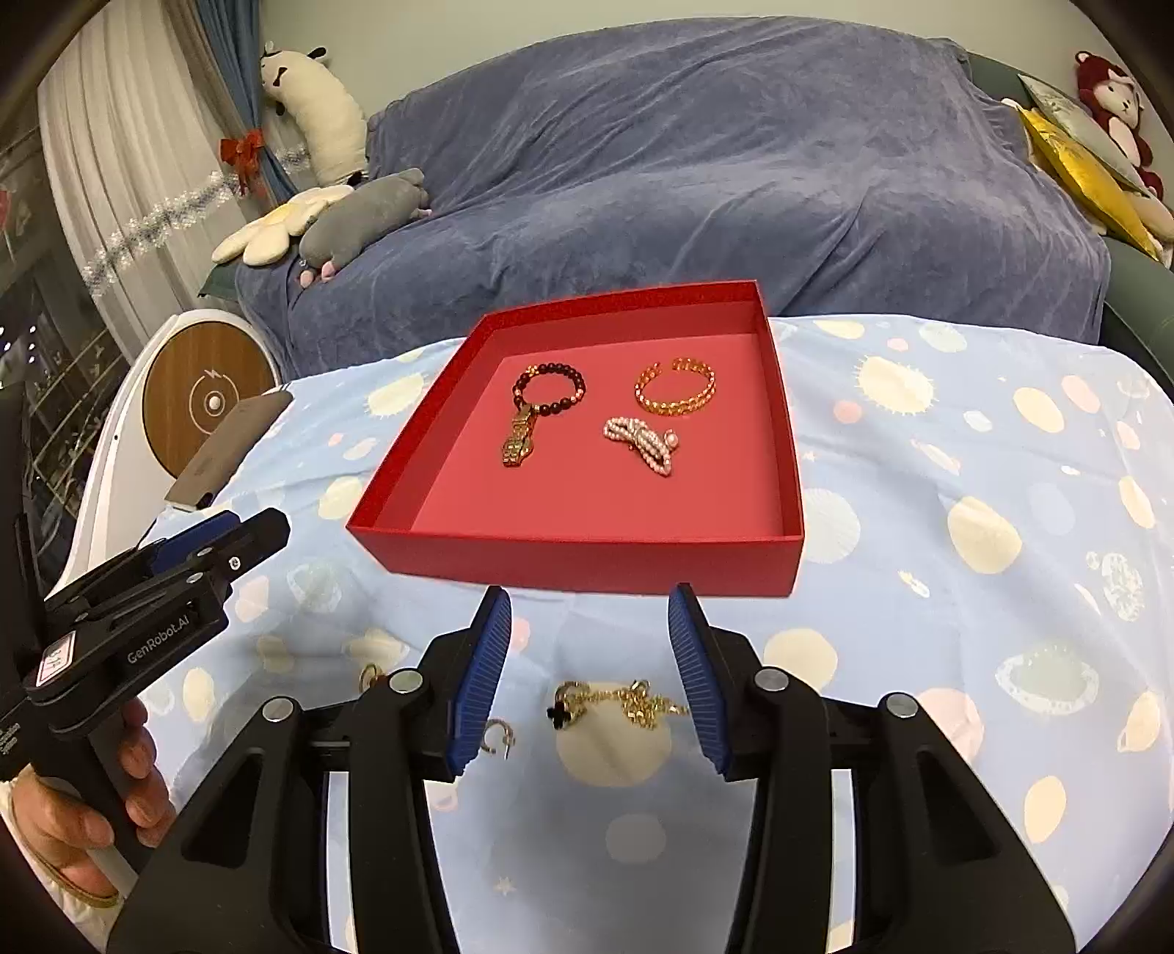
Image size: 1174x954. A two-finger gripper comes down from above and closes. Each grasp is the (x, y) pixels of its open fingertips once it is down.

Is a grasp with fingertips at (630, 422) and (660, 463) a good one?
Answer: No

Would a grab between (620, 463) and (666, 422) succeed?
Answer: Yes

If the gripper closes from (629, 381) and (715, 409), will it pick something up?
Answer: Yes

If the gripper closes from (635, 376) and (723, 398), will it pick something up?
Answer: Yes

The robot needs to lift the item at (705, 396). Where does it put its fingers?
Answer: [[619, 387], [730, 404]]

